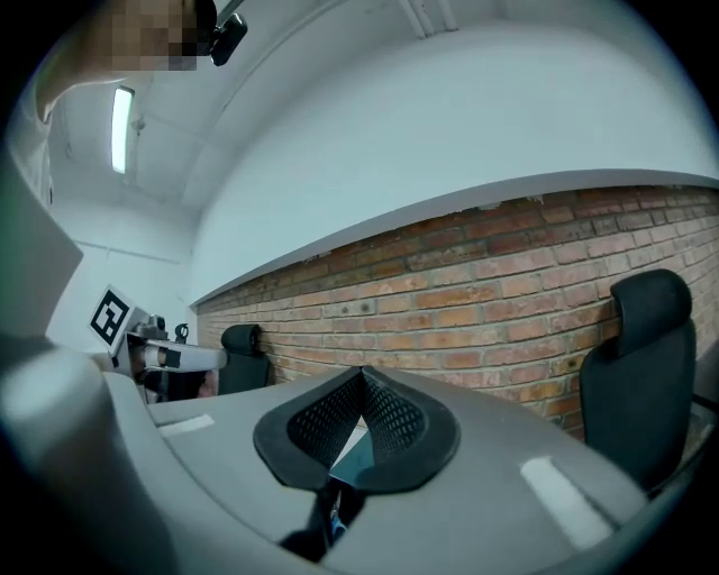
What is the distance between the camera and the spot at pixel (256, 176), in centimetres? 93.6 cm
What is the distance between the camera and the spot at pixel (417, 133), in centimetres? 38.9 cm
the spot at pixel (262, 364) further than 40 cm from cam yes
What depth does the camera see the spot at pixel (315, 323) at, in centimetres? 67.1 cm
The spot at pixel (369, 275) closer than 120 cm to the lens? yes
